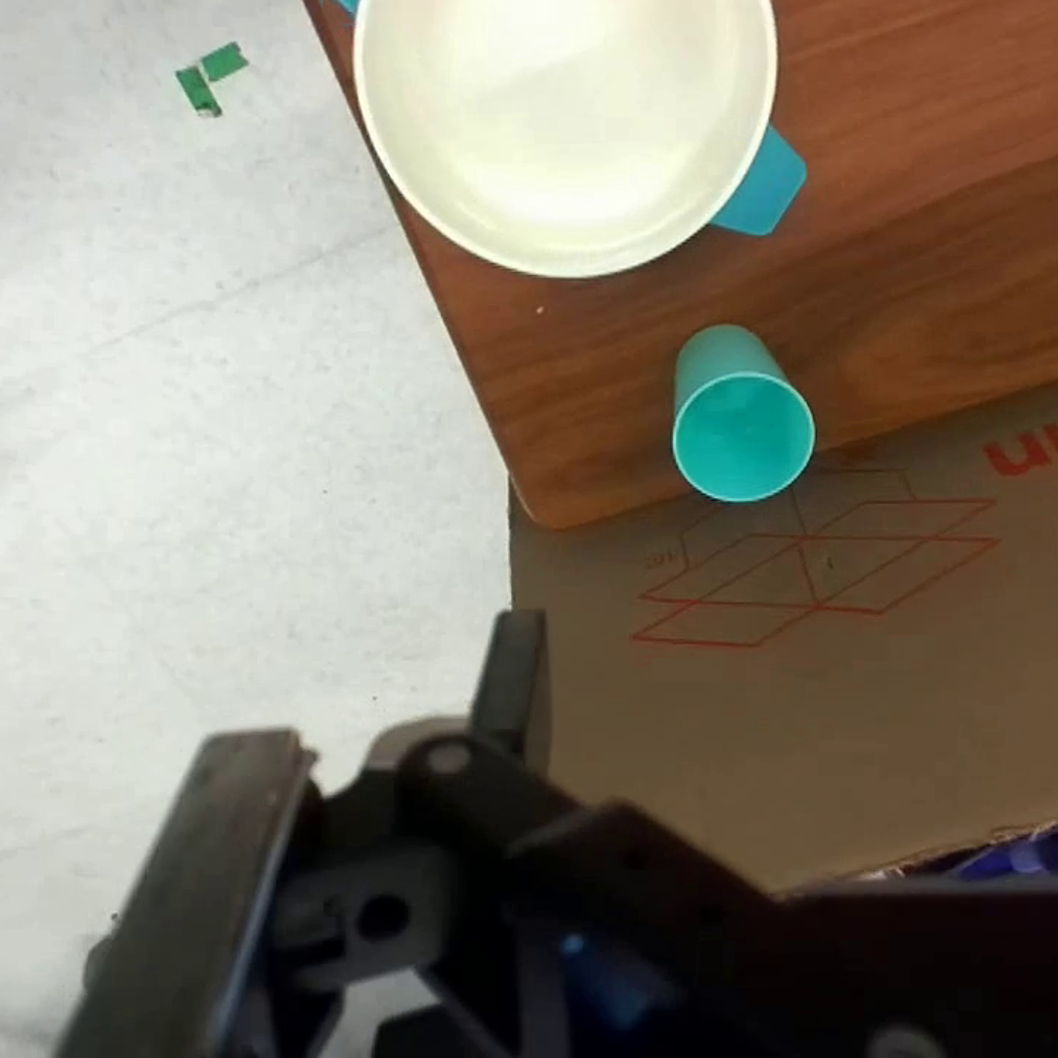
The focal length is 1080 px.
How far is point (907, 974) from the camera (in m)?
0.08
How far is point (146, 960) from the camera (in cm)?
8.7
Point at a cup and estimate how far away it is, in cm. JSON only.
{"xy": [741, 409], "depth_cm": 40.9}
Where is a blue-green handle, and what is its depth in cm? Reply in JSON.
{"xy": [766, 193], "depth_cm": 36.1}
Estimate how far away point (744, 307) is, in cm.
42.5
